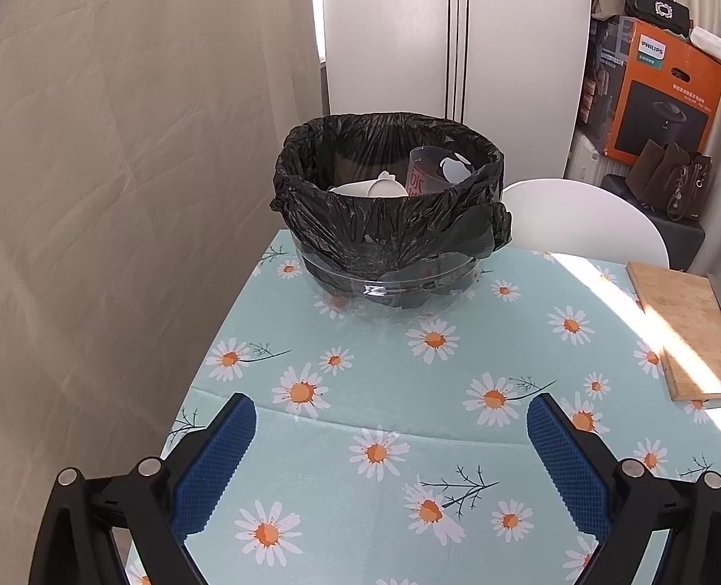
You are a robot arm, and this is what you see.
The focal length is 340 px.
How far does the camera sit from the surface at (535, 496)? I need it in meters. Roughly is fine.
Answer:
around 0.24 meters
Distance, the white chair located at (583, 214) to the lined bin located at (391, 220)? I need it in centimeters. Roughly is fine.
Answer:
around 45 centimeters
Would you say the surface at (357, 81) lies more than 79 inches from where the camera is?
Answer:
no
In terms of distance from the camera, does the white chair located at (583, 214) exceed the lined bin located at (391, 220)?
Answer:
yes
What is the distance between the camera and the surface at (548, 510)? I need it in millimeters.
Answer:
around 225 millimeters
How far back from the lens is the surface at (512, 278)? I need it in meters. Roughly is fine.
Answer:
around 0.44 meters
